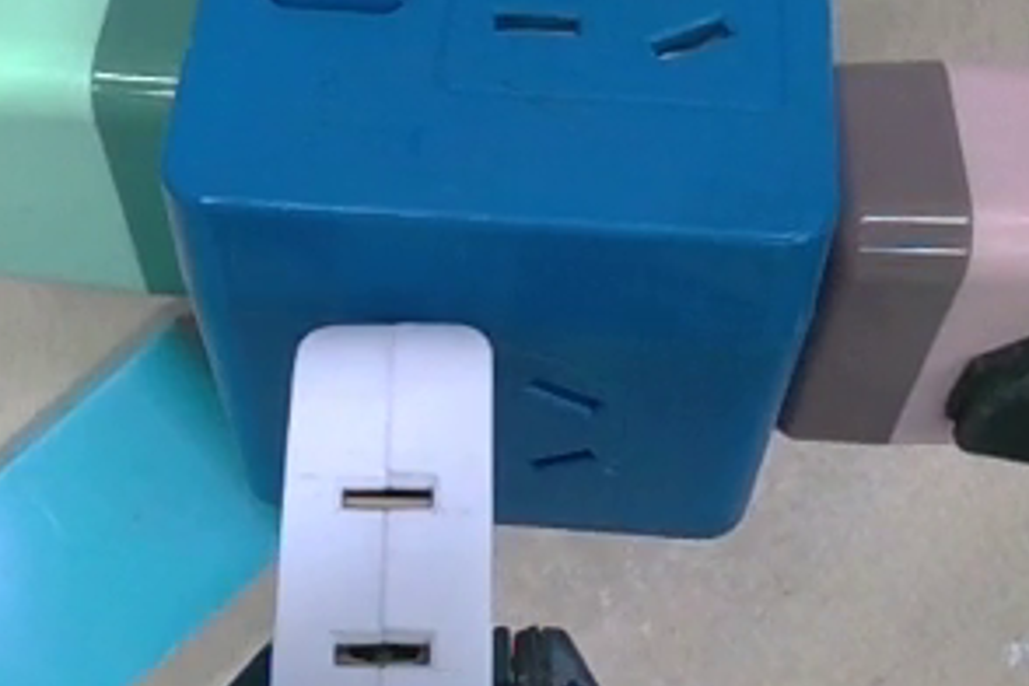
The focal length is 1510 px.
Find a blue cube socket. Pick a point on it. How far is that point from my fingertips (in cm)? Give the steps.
Where the fingertips would meet: pixel (425, 649), depth ≈ 14.8 cm
Blue cube socket: pixel (498, 145), depth ≈ 13.0 cm
Forward = object depth - fingertip depth = 13.0 - 14.8 = -1.8 cm
Right of the fingertips ≈ 0.7 cm
Down from the fingertips ≈ -4.6 cm
Straight-line distance = sqrt(forward^2 + right^2 + down^2) = sqrt((-1.8)^2 + 0.7^2 + (-4.6)^2) = 5.0 cm
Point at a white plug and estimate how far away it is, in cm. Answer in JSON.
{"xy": [386, 512], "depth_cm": 11.5}
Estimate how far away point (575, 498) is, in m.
0.161
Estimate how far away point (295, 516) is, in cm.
11.5
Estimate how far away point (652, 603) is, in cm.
25.4
